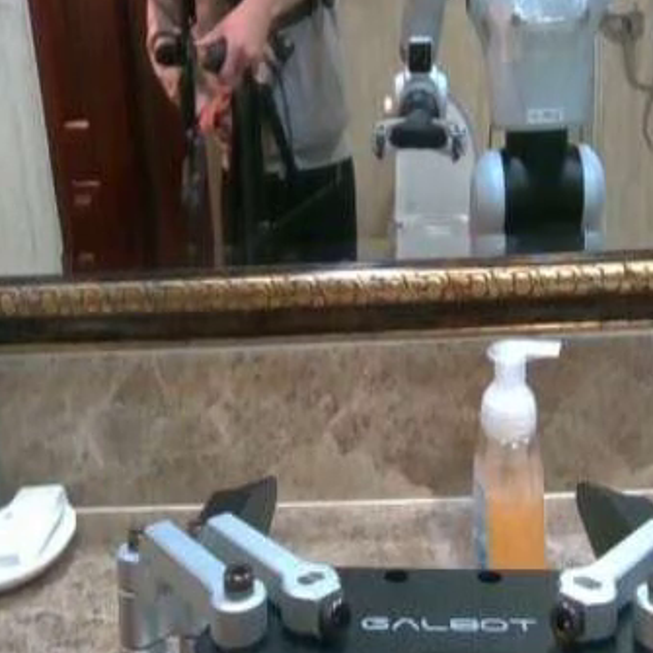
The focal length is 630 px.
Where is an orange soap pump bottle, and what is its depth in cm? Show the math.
Pixel: (509, 486)
Edges: (476, 452), (539, 456)
Span in pixels = √((539 - 476)² + (456 - 452)²) = 63 px
Actual span ≈ 3.9 cm
Distance from the camera = focal length · actual span / span in pixels = 630 · 3.9 / 63 = 39.0 cm
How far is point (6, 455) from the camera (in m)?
0.500
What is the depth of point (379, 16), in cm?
230.4
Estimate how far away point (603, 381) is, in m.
0.476
